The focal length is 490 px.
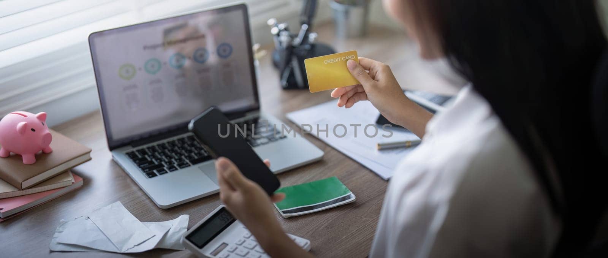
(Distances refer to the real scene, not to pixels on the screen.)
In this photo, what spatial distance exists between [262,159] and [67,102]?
57 centimetres

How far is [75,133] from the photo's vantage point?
1.18m

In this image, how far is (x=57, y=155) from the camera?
984 millimetres

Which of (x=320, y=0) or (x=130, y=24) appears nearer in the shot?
(x=130, y=24)

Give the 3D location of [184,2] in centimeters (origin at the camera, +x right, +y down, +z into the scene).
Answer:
(-35, -37, 146)

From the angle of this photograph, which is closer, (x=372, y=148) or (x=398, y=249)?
(x=398, y=249)

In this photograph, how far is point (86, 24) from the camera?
4.11 feet

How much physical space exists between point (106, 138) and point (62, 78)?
1.01 ft

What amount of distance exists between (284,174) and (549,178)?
54 cm

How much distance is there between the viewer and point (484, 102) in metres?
0.64

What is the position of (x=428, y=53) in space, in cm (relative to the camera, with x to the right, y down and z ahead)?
(17, -10, 68)

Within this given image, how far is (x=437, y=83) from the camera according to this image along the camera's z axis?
1.43 m

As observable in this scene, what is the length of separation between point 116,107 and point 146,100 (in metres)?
0.06

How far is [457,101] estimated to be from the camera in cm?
67

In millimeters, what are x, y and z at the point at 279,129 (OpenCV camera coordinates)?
(-57, 0, 1153)

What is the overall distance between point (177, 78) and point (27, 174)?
36cm

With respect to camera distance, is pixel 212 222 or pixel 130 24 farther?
pixel 130 24

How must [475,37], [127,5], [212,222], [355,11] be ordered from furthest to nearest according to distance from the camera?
[355,11] → [127,5] → [212,222] → [475,37]

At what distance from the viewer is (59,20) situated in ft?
3.94

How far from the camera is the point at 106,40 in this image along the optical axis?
3.28 feet

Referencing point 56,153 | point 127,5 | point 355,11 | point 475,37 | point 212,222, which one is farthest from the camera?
point 355,11

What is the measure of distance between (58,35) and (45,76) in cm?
11

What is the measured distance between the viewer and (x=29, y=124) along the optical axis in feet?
3.10
